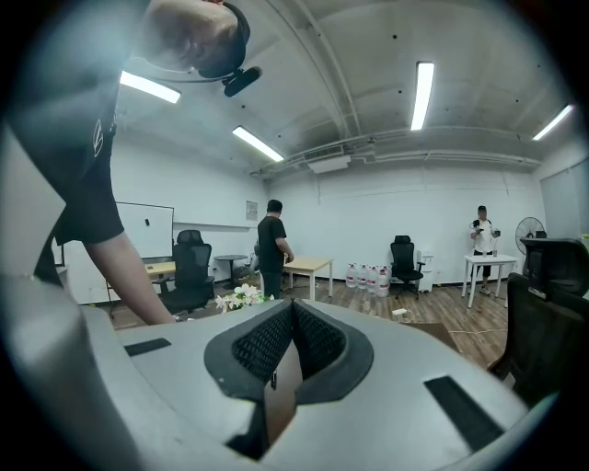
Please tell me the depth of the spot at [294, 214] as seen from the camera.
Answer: Around 4.06 metres.
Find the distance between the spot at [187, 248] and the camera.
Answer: The depth is 1.53 metres.
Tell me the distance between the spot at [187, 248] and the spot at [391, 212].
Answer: Around 3.80 metres.
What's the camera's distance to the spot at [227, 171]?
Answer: Its depth is about 3.30 metres.
